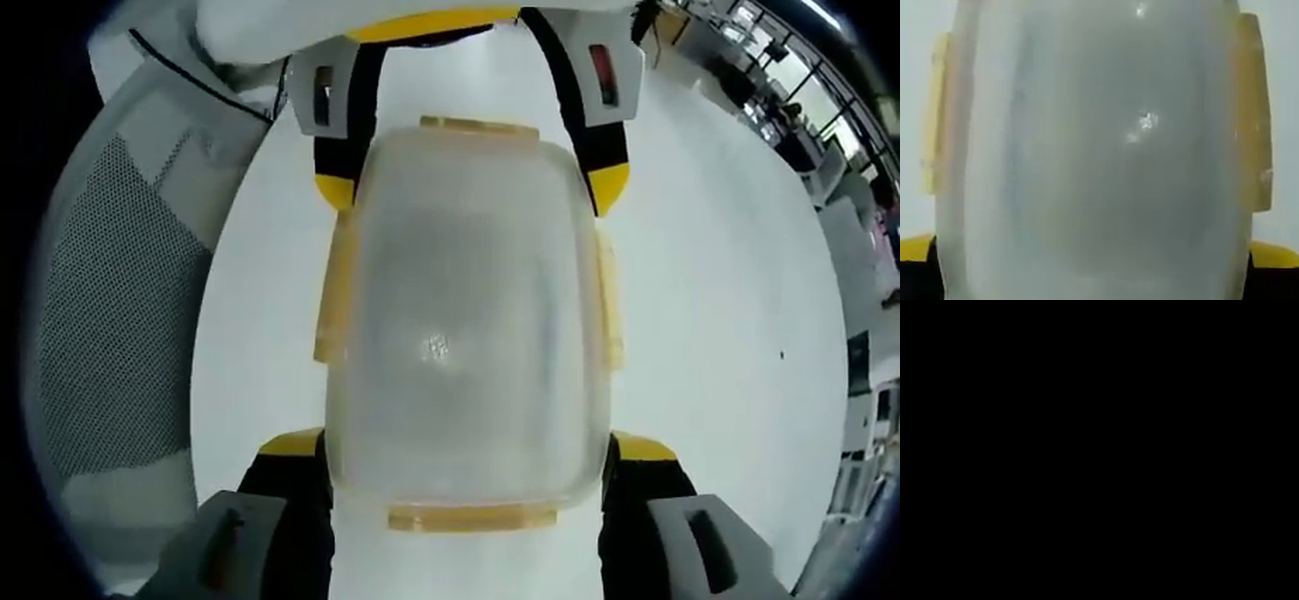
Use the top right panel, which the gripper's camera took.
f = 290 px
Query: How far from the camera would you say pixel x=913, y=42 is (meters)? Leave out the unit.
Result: 0.19
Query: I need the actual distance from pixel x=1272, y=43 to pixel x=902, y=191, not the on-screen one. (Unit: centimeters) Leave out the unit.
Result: 28
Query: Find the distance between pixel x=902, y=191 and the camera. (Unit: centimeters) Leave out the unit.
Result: 18
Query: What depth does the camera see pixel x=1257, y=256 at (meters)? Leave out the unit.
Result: 0.09
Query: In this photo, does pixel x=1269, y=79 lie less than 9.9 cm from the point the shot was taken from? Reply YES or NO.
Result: NO.
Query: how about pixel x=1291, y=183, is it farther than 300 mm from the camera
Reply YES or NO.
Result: NO.
